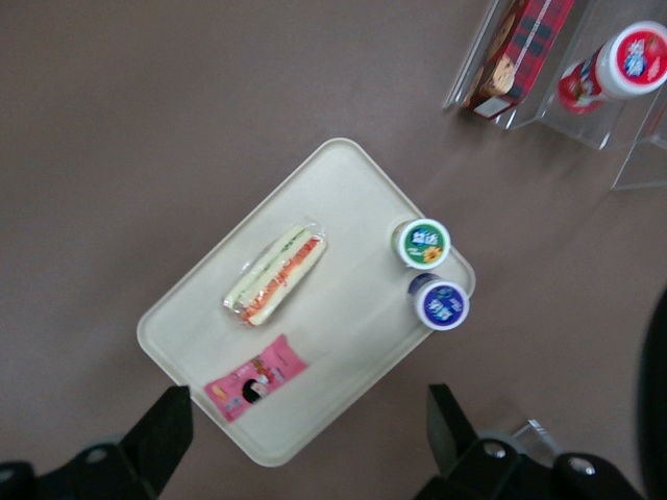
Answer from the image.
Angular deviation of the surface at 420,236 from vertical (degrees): 86
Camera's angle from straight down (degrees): 4
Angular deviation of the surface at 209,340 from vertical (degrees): 89
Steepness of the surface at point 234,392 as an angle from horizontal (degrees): 1
